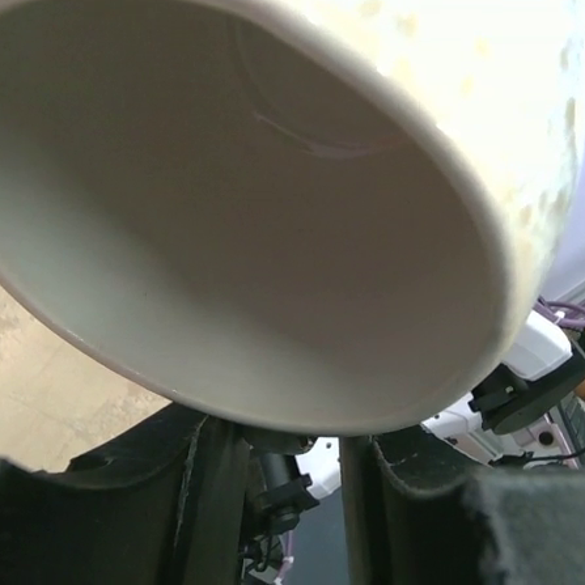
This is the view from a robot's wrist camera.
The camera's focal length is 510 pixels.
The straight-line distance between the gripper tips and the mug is 5.3 cm.
